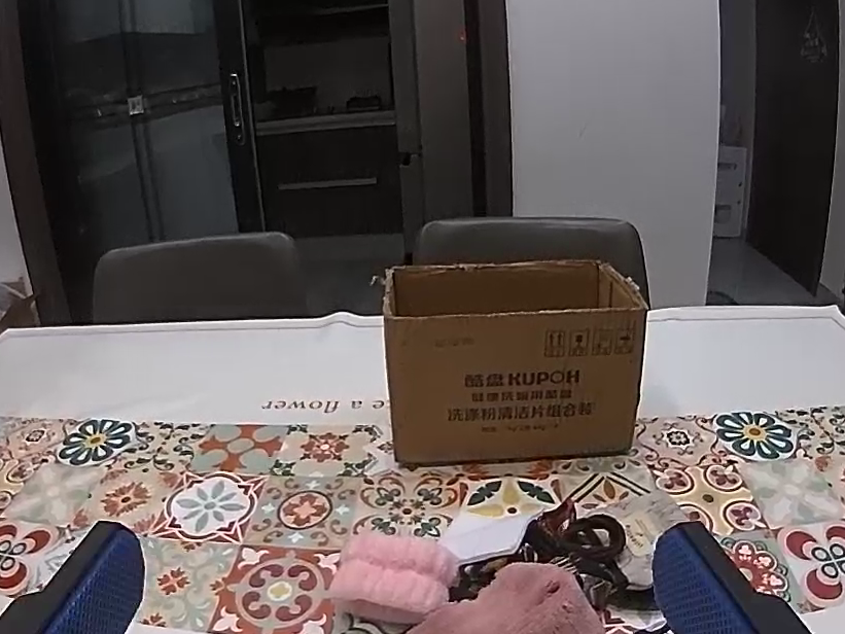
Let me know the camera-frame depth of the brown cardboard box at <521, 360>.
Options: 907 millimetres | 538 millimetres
538 millimetres
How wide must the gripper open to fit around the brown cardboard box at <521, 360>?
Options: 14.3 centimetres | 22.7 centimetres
22.7 centimetres
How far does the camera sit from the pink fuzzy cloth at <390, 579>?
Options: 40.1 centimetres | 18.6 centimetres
40.1 centimetres
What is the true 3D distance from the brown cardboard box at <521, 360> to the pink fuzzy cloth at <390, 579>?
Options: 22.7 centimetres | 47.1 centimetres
22.7 centimetres
